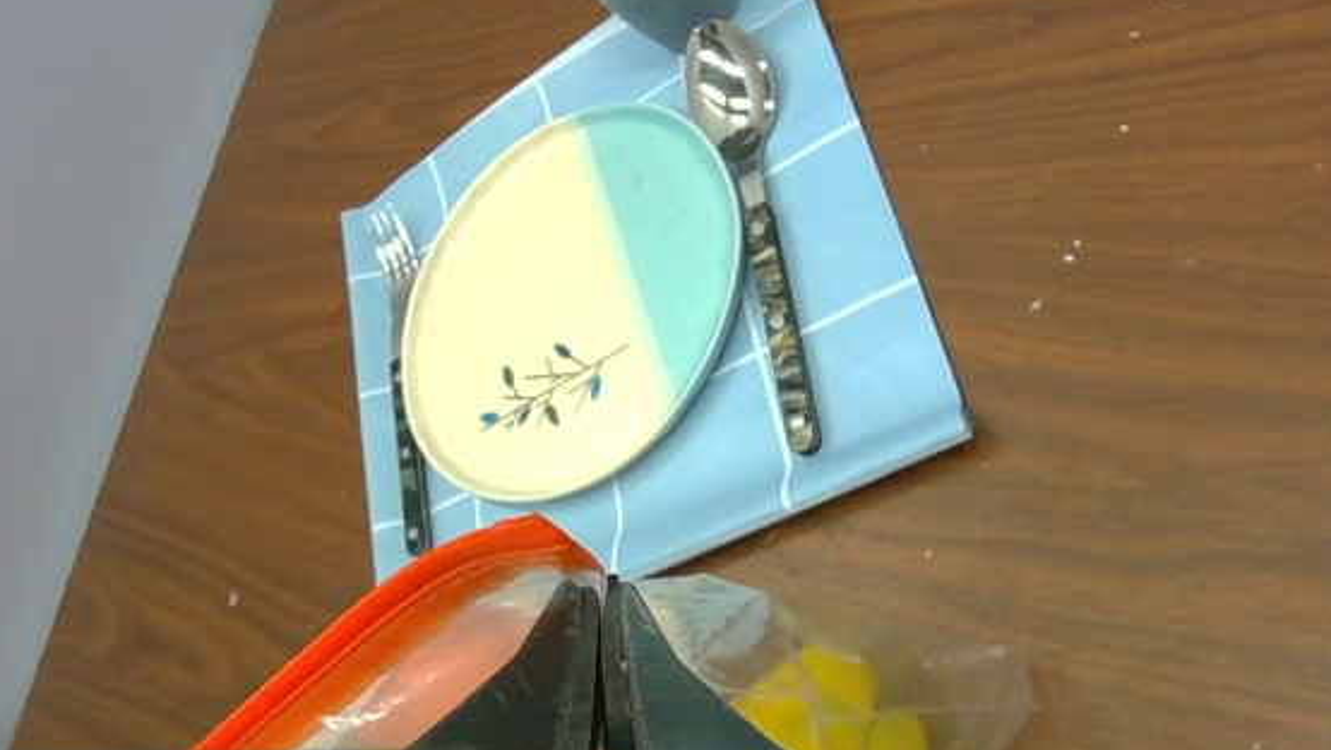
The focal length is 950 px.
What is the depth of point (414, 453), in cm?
50.0
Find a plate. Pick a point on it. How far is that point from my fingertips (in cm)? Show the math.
Where the fingertips would meet: pixel (601, 600), depth ≈ 14.9 cm
Plate: pixel (573, 304), depth ≈ 46.0 cm
Ahead = object depth - fingertip depth = 46.0 - 14.9 = 31.1 cm
Right of the fingertips ≈ -1.7 cm
Down from the fingertips ≈ -10.6 cm
Distance = √(ahead² + right² + down²) = √(31.1² + (-1.7)² + (-10.6)²) = 32.9 cm
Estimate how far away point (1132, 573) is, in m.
0.30
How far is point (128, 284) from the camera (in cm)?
73.8
